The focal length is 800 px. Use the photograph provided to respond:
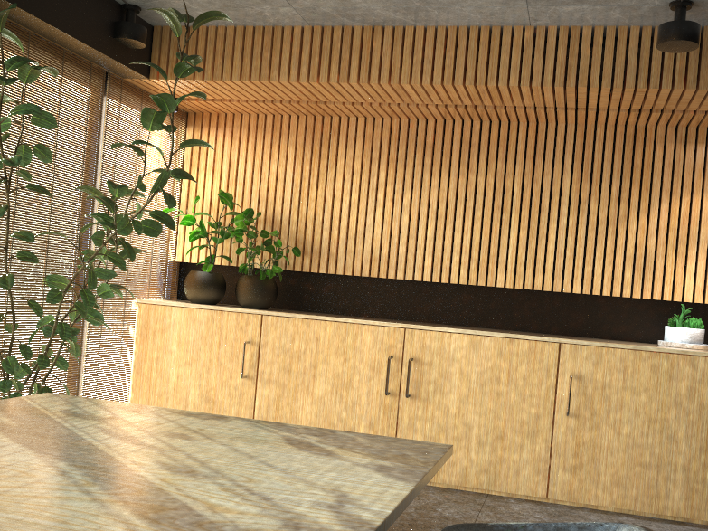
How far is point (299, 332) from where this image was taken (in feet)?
21.9

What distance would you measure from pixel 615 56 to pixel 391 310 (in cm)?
287

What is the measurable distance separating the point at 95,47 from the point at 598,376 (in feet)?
14.5

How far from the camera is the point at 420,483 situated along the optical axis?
95.1 inches

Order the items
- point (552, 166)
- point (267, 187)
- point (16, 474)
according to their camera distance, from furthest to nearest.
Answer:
point (267, 187) → point (552, 166) → point (16, 474)

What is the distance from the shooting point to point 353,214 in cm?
724

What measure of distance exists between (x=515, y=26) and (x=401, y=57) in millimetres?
861

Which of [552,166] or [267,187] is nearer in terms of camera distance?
[552,166]

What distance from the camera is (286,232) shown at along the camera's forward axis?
7.40 meters

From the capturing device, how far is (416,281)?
725cm

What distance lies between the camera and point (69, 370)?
6203 mm

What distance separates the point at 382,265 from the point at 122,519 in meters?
5.42

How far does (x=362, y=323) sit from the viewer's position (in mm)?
6522

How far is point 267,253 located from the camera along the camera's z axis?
744 centimetres

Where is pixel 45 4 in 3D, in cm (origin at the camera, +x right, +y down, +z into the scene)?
(-200, -169, 532)

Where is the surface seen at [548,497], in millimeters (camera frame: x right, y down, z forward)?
(1493, 1784, 6061)

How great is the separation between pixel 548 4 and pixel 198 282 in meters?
3.68

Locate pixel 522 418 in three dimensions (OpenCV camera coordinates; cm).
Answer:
(130, 119, 615)

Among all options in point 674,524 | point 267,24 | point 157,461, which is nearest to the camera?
point 157,461

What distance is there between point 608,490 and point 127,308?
421 cm

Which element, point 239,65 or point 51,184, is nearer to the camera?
point 51,184

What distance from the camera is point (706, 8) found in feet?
16.9

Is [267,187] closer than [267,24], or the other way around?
[267,24]
